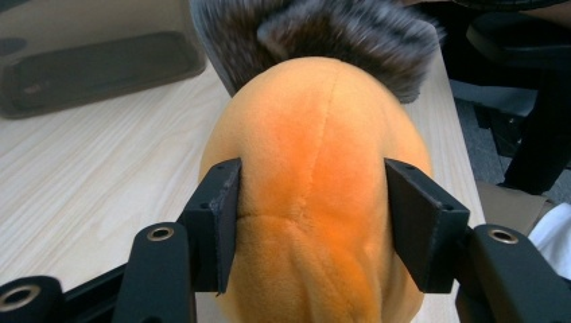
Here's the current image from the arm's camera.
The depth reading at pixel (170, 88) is 29.7 cm.
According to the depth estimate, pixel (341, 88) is 9.9 cm from the camera.
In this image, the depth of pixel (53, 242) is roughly 18.2 cm.
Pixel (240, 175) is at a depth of 9.1 cm.
